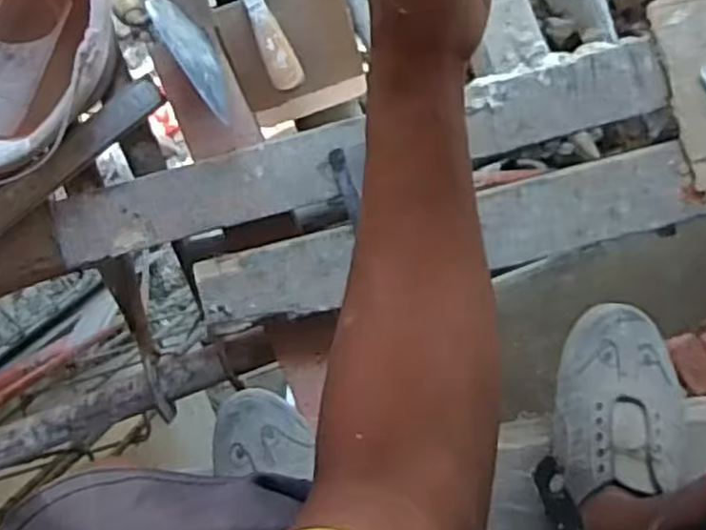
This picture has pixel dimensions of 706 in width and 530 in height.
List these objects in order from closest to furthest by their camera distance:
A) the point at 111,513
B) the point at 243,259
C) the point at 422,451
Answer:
the point at 111,513 < the point at 422,451 < the point at 243,259

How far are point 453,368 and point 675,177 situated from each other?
0.42 meters

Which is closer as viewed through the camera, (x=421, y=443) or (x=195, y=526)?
(x=195, y=526)

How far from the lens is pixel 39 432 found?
2.686 feet

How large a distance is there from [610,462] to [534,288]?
194.9 cm

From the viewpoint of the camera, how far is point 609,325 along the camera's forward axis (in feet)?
2.25

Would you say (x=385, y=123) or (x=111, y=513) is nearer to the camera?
(x=111, y=513)

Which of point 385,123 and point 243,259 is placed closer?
point 385,123

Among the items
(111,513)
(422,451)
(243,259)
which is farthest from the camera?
(243,259)

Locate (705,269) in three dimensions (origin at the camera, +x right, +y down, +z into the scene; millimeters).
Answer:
(1153, 4, 2625)

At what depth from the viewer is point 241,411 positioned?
0.66 meters

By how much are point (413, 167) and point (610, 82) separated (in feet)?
1.27

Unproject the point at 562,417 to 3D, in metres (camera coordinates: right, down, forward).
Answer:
(0.176, 0.129, 0.678)

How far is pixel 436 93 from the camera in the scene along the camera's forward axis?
366 mm

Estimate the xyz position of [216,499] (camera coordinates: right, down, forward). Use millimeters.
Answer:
(-63, 105, 343)

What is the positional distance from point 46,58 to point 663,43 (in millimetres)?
567

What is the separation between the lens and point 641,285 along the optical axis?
2.63m

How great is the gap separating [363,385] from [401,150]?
0.12 meters

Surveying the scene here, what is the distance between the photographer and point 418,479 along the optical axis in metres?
0.36

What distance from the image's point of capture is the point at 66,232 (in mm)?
688

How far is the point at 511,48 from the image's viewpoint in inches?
30.33

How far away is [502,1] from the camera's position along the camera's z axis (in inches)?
30.21

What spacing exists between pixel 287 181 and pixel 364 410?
0.35 meters
